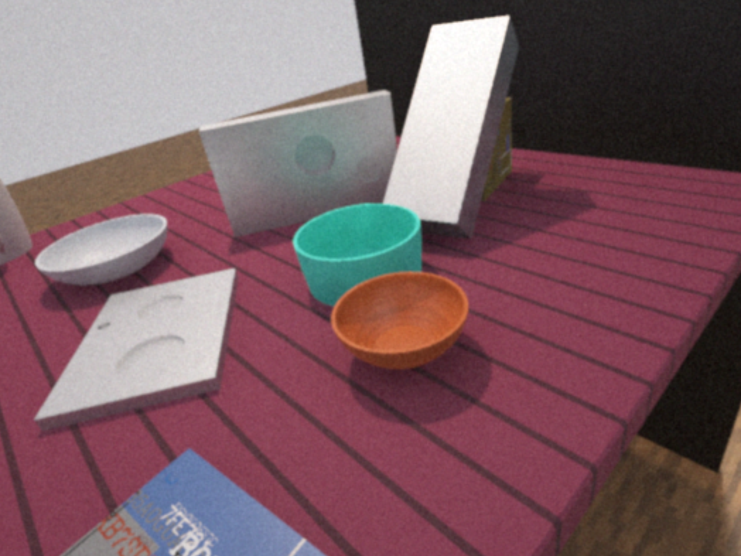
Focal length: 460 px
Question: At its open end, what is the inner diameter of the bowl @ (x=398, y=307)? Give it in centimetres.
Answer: Roughly 8.8 cm

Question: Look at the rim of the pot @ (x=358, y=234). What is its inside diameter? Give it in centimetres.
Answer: Roughly 10.6 cm

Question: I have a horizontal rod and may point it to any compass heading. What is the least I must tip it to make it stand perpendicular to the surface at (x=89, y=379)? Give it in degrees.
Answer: Roughly 90°

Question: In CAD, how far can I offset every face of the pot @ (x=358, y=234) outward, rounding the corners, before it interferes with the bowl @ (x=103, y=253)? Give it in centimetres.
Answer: Roughly 17.7 cm

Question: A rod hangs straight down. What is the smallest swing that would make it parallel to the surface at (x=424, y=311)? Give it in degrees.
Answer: Roughly 45°

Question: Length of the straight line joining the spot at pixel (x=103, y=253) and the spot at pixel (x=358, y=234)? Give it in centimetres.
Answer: Roughly 31.9 cm

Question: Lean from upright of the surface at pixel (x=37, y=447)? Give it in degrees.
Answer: Roughly 90°

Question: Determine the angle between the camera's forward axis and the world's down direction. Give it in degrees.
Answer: Roughly 60°

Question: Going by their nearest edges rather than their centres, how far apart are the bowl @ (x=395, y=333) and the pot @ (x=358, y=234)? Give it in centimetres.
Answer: Roughly 1.5 cm

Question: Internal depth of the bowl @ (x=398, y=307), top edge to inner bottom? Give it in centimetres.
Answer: Roughly 3.2 cm

